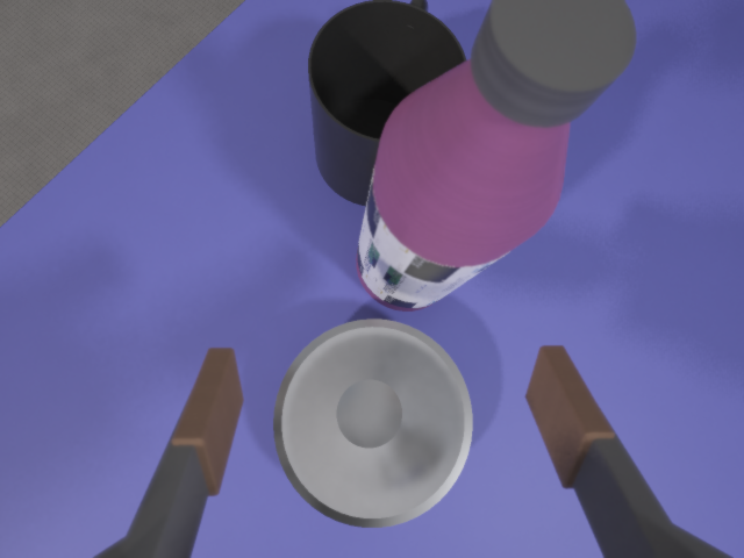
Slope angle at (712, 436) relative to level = 0 deg
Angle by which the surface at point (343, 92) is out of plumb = 0 deg
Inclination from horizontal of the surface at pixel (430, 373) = 51 deg
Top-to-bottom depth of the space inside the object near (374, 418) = 3.1 cm
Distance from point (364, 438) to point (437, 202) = 16.8 cm
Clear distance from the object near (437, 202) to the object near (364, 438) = 1.2 cm
